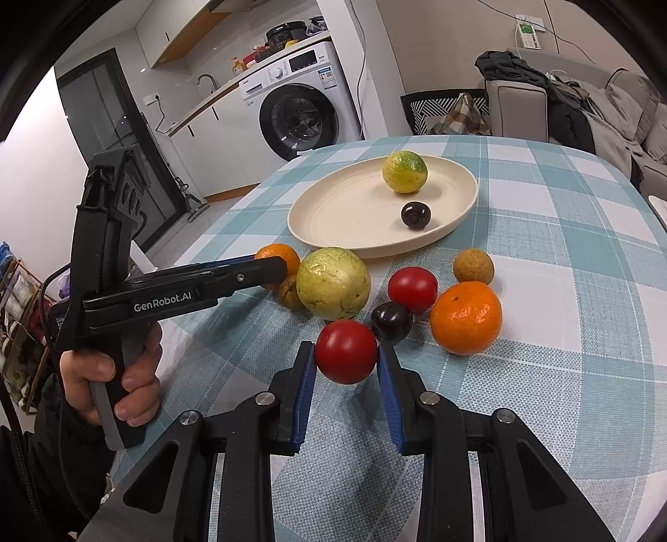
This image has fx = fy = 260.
<question>Tell me the distance from the viewpoint to the point at <164, 380>. [mm]</question>
<answer>About 186 millimeters.</answer>
<question>Tell me the distance from the viewpoint to the point at <364, 154>. [mm]</question>
<answer>About 422 millimeters.</answer>
<question>Tell me the distance from the viewpoint to the point at <177, 197>. [mm]</question>
<answer>About 1980 millimeters.</answer>
